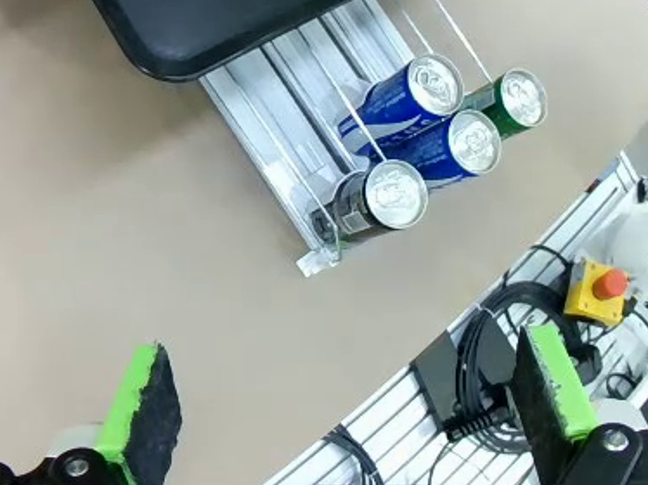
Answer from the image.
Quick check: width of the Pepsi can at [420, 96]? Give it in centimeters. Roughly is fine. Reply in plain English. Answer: 5 centimeters or so.
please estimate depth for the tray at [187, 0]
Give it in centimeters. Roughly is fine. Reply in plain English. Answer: Estimated at 42 centimeters.
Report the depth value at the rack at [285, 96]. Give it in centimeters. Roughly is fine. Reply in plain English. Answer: That's 58 centimeters.
